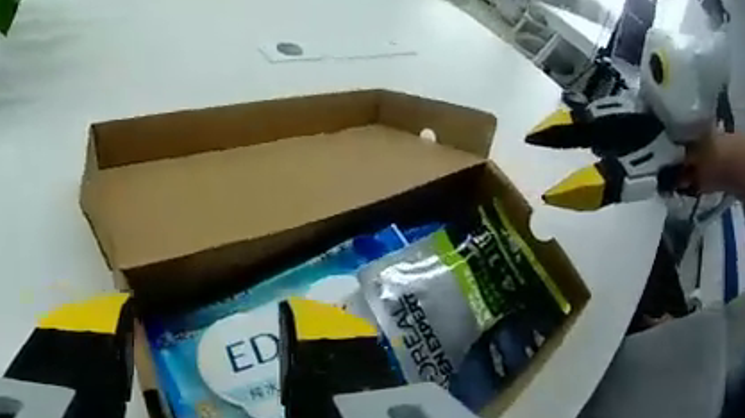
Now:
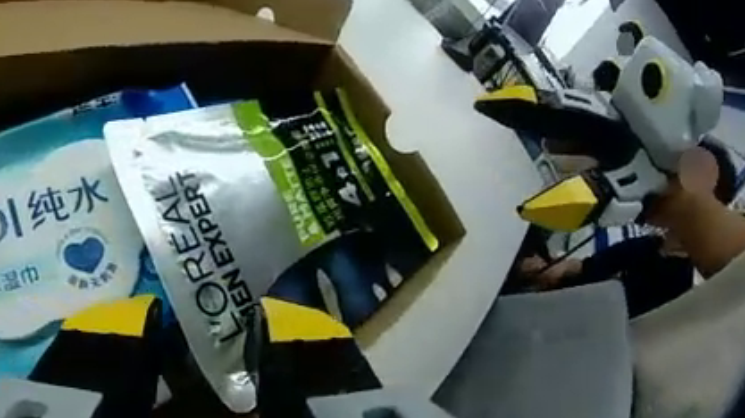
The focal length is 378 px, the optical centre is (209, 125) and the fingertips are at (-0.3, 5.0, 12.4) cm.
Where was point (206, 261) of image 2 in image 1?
[424, 350]
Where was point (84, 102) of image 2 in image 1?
[328, 250]
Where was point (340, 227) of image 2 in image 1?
[503, 310]
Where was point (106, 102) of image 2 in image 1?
[344, 248]
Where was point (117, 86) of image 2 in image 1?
[348, 235]
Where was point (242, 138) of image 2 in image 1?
[437, 259]
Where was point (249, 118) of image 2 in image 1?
[441, 244]
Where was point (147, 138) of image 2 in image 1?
[382, 273]
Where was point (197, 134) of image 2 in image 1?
[410, 263]
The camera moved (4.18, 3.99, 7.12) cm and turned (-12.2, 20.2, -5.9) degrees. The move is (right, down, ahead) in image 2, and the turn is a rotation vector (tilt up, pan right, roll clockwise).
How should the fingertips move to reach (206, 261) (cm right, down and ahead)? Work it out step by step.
Match in image 1: (424, 350)
Lens distortion: too large to triangulate
Depth ≈ 13.0 cm
Right of the camera ≈ -0.1 cm
Down from the camera ≈ 4.9 cm
From the fingertips = (right, down, depth) − fingertips = (-0.1, 4.9, 13.0) − (-0.3, 5.0, 12.4) = (0.2, -0.1, 0.6) cm
Would the fingertips close on that exact spot? maybe
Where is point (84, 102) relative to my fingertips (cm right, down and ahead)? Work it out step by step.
Match in image 1: (328, 250)
Lens distortion: too large to triangulate
Depth ≈ 16.7 cm
Right of the camera ≈ -5.7 cm
Down from the camera ≈ -1.1 cm
From the fingertips = (right, down, depth) − fingertips = (-5.7, -1.1, 16.7) − (-0.3, 5.0, 12.4) = (-5.4, -6.1, 4.3) cm
Would the fingertips close on that exact spot? no
